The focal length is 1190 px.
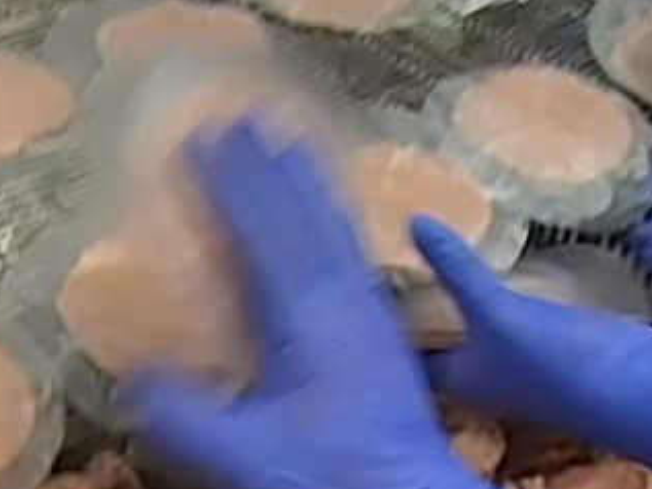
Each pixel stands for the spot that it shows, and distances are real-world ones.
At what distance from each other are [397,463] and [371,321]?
5.4 centimetres

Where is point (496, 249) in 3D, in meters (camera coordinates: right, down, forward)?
(0.078, 0.002, 0.560)

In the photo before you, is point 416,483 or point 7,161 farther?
point 7,161

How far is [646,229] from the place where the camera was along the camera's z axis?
630 millimetres

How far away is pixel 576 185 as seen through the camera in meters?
0.590

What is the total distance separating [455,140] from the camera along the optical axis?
598mm

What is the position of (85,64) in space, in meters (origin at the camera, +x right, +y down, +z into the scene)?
(-0.128, -0.096, 0.626)

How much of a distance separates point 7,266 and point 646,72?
0.370 metres

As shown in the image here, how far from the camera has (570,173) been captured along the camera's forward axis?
598mm

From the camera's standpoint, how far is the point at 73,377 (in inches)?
17.64

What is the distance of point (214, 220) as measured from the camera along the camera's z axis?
15.42 inches

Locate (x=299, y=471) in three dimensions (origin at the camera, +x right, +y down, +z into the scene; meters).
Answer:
(-0.008, 0.069, 0.366)

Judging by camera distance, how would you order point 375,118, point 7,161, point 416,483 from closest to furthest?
point 416,483 < point 7,161 < point 375,118

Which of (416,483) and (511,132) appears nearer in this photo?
(416,483)

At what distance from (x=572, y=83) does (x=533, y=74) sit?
21 mm

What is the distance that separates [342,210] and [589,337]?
0.120 meters

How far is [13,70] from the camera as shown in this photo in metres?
0.610

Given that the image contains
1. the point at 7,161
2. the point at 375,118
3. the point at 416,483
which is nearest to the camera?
the point at 416,483

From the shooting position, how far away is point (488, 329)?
502 millimetres

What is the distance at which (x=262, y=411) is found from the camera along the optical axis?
0.378 meters

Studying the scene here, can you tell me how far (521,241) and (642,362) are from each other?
10.8 cm

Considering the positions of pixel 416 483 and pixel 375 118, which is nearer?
pixel 416 483

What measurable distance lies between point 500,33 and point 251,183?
334 mm
